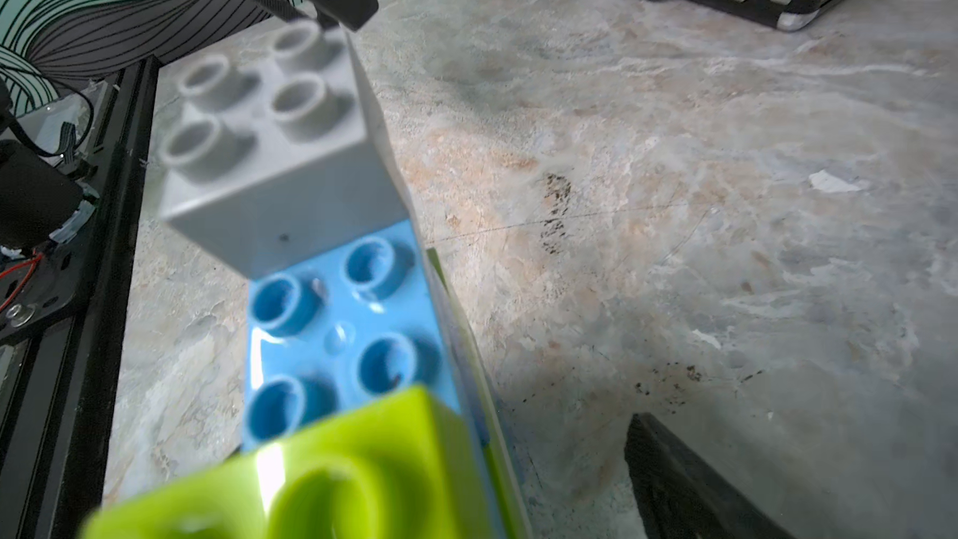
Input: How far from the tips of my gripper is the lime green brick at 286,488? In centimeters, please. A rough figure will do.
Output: about 7cm
